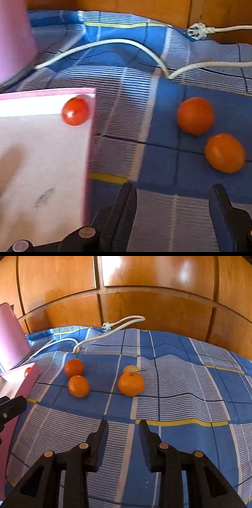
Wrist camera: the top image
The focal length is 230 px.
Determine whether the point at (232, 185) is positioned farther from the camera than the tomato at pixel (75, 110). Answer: No
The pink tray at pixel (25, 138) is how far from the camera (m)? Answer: Close to 0.230 metres.
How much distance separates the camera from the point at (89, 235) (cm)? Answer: Approximately 7.6 centimetres.
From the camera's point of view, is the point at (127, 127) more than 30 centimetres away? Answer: No
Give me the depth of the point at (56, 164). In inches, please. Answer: Maybe 8.1 inches.
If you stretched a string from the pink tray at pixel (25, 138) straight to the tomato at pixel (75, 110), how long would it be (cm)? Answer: 6.5 centimetres or so.
